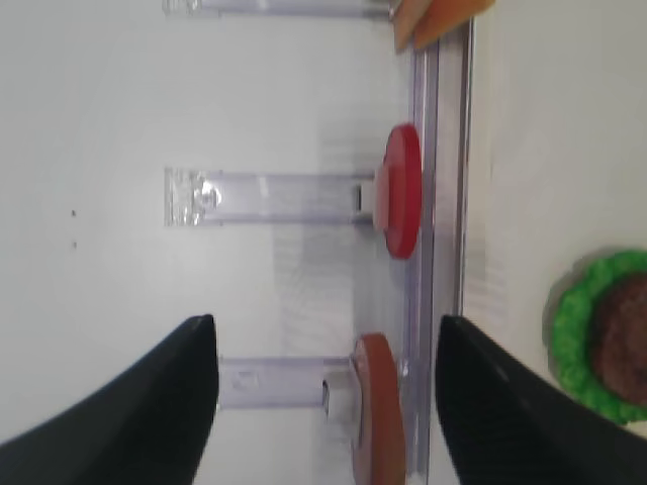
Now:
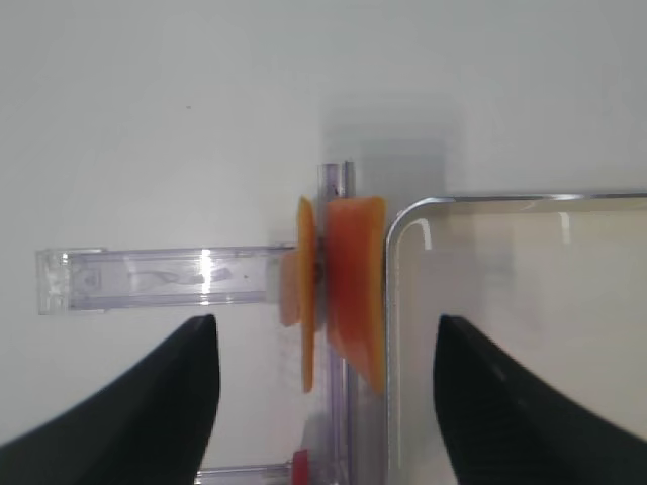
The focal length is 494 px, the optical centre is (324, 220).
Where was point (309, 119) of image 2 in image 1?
out of view
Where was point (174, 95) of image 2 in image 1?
out of view
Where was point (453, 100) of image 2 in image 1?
out of view
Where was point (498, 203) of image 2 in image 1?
out of view
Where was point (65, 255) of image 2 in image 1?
out of view
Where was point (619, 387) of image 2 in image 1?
out of view
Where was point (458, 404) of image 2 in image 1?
on the gripper
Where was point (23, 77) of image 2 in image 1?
out of view
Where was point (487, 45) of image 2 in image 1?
out of view
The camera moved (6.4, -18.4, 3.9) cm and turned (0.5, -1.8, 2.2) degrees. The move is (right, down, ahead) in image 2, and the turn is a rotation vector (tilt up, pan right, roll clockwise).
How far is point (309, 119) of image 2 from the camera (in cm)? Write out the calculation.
Same point in image 1: out of view, so can't triangulate
Depth ≈ 30.5 cm
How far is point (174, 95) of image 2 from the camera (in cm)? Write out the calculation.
Same point in image 1: out of view, so can't triangulate
Depth ≈ 30.1 cm
